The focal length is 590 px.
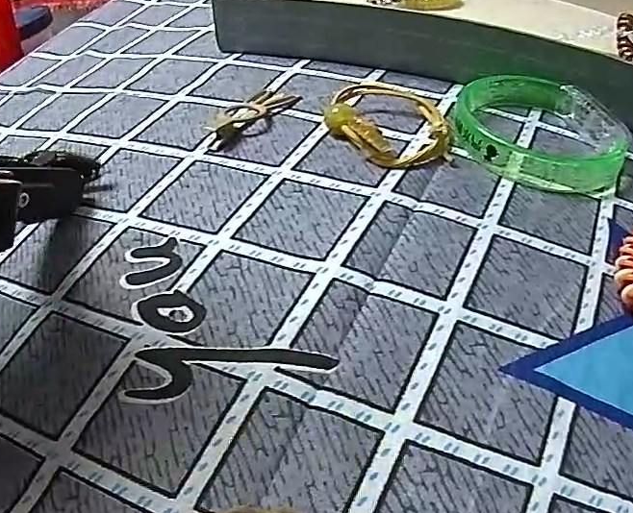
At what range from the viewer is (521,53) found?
0.836ft

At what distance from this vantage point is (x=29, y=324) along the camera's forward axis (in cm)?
17.5

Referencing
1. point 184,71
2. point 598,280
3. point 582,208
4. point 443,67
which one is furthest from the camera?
point 184,71

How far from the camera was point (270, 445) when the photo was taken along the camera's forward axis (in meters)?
0.140

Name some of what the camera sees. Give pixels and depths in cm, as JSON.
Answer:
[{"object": "checked counter", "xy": [452, 436], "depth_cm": 14.0}]

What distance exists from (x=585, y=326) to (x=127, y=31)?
13.07 inches

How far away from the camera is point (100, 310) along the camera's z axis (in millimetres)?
177

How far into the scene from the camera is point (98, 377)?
15.8 cm

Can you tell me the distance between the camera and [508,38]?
253 millimetres

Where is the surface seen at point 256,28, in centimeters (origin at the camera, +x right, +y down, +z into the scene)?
(-3.2, -12.4, 30.0)

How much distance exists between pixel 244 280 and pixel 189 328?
0.024 metres

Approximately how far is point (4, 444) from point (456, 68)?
24.7 cm

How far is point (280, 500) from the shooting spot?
0.423 feet

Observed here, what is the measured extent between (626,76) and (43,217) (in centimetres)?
25.0

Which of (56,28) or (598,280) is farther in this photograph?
(56,28)

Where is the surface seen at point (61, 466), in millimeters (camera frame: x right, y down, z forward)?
(-67, 51, 137)

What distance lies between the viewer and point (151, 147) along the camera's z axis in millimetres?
245

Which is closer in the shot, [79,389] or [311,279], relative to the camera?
[79,389]
